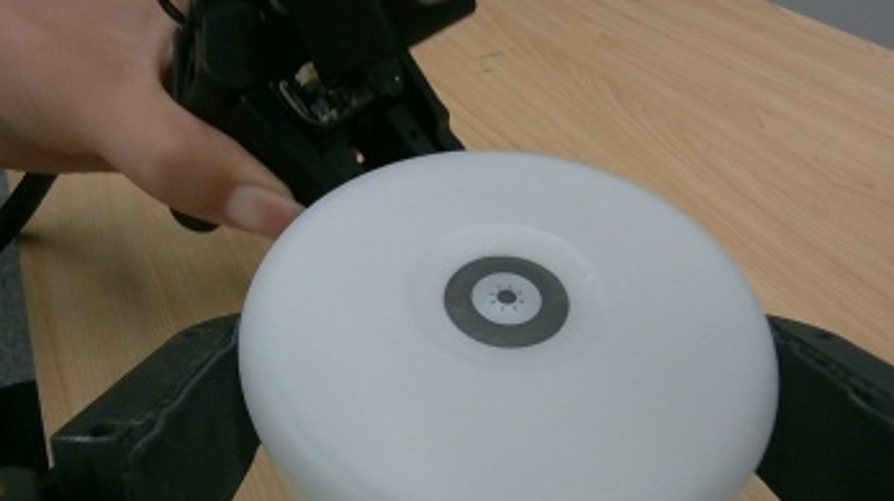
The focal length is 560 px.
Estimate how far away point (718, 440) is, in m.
0.06
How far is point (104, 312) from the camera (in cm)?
24.2
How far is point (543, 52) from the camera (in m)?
0.42
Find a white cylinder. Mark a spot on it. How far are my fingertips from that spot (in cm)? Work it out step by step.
Where the fingertips would meet: at (492, 335), depth: about 11.2 cm
White cylinder: at (507, 355), depth: about 6.9 cm
Ahead = object depth - fingertip depth = 6.9 - 11.2 = -4.3 cm
Right of the fingertips: about -0.2 cm
Down from the fingertips: about 0.0 cm
Straight-line distance = sqrt(ahead^2 + right^2 + down^2) = sqrt((-4.3)^2 + (-0.2)^2 + 0.0^2) = 4.3 cm
